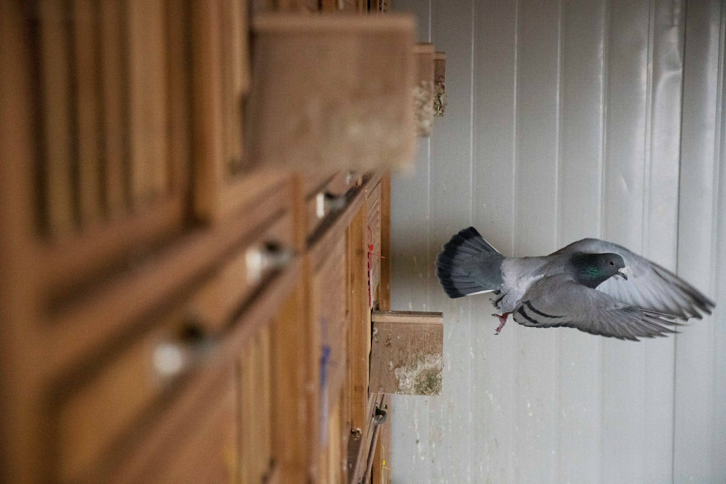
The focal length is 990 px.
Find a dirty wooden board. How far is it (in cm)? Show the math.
Position in the image: (407, 353)
Edge pixels: (405, 394), (408, 311)
Span in the image = √((408 - 405)² + (394 - 311)²) = 83 px
Physical span ≈ 11.2 cm
Distance from the camera = focal length × physical span / span in the image = 990 × 11.2 / 83 = 133.6 cm
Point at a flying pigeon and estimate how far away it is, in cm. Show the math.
Position in the image: (571, 288)
Edge pixels: (436, 266), (713, 307)
Span in the image = √((713 - 436)² + (307 - 266)²) = 280 px
Physical span ≈ 39.4 cm
Distance from the camera = focal length × physical span / span in the image = 990 × 39.4 / 280 = 139.3 cm
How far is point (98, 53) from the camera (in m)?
0.670
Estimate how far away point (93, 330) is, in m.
0.630
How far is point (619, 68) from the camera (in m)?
1.554
